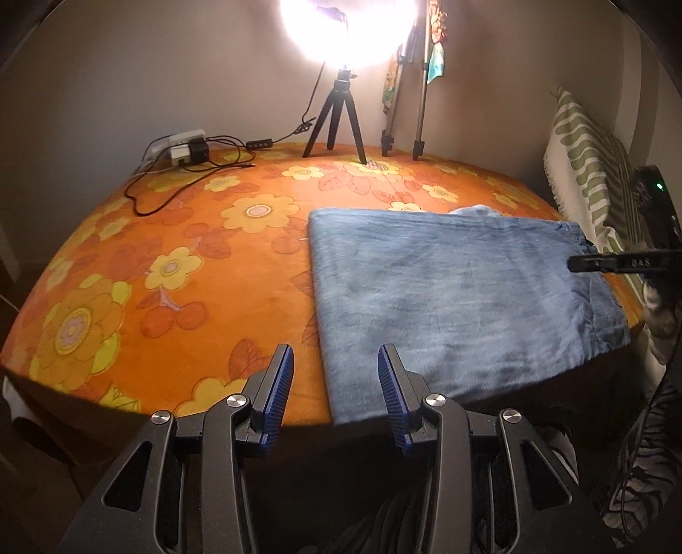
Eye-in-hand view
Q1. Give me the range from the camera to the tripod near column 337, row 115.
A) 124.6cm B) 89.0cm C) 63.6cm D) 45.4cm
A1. D

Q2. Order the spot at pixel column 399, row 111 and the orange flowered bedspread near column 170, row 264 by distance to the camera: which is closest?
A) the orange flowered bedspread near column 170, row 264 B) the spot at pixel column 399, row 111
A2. A

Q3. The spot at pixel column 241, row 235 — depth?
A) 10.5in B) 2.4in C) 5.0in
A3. A

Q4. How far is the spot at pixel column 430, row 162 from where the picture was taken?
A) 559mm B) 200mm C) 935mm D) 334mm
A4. A

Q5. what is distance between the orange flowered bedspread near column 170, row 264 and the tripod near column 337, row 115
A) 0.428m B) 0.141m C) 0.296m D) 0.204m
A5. A

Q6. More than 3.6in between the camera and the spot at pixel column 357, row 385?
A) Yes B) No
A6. A

